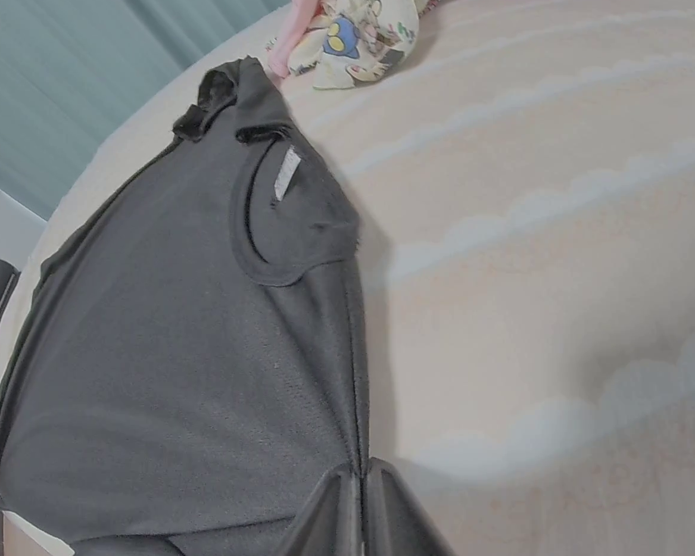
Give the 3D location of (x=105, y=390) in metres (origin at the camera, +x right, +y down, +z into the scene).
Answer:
(-0.160, 0.071, 0.163)

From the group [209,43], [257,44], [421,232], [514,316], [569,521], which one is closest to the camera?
[569,521]

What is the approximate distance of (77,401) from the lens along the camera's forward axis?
6.80 inches

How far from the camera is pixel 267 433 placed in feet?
0.34

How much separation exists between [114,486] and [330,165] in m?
0.22

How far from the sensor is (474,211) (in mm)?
123

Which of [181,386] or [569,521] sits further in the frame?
[181,386]

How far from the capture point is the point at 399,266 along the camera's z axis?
12.5 cm

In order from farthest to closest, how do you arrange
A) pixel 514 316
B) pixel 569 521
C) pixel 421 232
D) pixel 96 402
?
pixel 96 402 > pixel 421 232 > pixel 514 316 > pixel 569 521

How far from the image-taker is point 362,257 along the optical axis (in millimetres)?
136

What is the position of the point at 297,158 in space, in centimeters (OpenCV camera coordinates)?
(-3.0, -7.3, 18.2)

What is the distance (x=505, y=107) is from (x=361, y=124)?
0.09 meters

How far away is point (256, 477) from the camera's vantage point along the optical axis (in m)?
0.10

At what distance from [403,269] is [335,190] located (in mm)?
55

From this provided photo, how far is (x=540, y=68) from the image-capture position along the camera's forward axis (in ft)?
0.51

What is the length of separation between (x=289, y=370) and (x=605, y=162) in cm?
15.9

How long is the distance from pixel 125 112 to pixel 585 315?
210.9cm

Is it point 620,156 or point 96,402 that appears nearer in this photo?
point 620,156

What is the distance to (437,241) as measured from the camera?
4.86 inches

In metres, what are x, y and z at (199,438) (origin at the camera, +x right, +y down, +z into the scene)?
(-0.064, 0.067, 0.114)

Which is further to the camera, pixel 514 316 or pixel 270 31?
pixel 270 31

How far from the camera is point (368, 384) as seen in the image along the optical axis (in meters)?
0.10

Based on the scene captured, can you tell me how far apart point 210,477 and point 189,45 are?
1.79 meters
